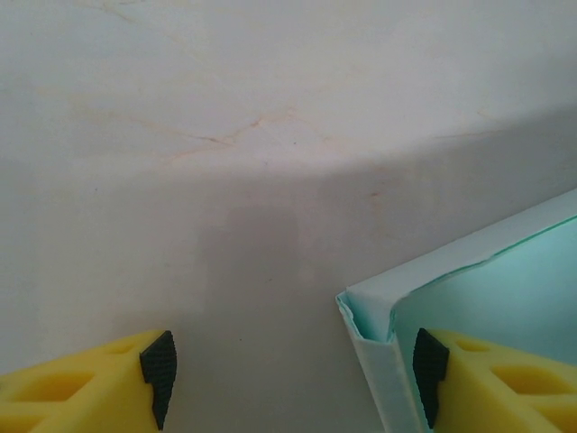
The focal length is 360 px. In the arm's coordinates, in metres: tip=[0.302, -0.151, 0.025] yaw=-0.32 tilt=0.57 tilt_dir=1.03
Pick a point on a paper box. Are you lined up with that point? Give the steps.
Paper box: pixel (506, 288)
Spot straight below the gripper: (290, 339)
Offset right in the image ≈ 0.065 m
Offset up in the image ≈ 0.013 m
Image right, in the arm's axes = (cos(yaw), sin(yaw)) = (cos(-0.32), sin(-0.32)) = (0.949, -0.315)
Image up, in the arm's axes = (-sin(yaw), cos(yaw)) = (0.315, 0.949)
Move = offset right * image right + offset up * image up = 0.065 * (0.949, -0.315) + 0.013 * (0.315, 0.949) = (0.066, -0.008) m
Goal = tip + move = (0.302, -0.151) + (0.066, -0.008) = (0.368, -0.159) m
Distance to move = sqrt(0.066^2 + (-0.008)^2) = 0.066 m
Lined up (within 0.02 m)? 0.066 >= 0.02, so no
